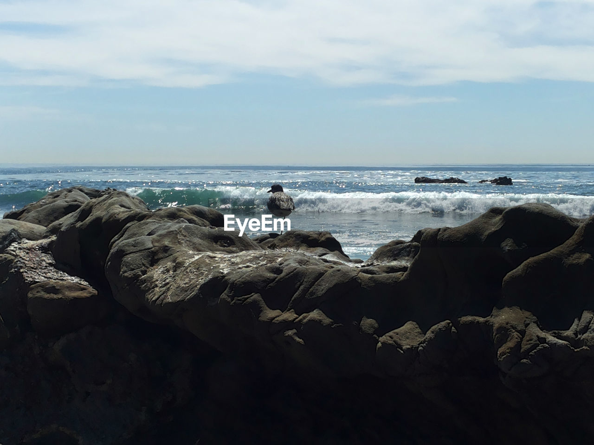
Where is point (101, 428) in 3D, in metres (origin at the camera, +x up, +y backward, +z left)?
(-1.84, -5.27, 1.75)

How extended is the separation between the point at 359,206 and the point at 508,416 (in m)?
23.5

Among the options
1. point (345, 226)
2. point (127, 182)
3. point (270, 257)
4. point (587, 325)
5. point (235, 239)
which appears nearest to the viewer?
point (587, 325)

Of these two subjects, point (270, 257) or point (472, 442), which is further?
point (270, 257)

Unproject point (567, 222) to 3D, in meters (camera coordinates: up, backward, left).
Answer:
(0.00, -4.49, -2.06)

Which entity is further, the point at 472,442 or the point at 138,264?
the point at 138,264

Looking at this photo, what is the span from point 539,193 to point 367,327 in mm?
31225

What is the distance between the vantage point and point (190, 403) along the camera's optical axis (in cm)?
541

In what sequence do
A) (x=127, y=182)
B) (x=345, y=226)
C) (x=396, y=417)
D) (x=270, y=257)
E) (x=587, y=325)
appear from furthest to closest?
(x=127, y=182) > (x=345, y=226) > (x=270, y=257) > (x=396, y=417) > (x=587, y=325)

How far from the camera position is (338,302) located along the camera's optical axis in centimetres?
480

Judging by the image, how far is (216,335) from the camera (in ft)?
17.2

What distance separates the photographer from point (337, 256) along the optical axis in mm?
7398

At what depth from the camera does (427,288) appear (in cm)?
471

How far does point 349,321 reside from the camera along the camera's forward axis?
15.3 ft

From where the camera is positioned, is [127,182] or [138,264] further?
[127,182]

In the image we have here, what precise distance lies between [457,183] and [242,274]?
4138 centimetres

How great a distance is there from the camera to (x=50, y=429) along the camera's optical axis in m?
5.39

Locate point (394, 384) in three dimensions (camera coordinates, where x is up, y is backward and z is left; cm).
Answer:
(-134, -486, -80)

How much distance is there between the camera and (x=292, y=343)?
470 cm

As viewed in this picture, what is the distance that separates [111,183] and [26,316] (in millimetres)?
48286

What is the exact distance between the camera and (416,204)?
1077 inches

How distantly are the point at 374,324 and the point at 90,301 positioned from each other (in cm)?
308

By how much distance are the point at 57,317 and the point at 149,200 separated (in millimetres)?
29978
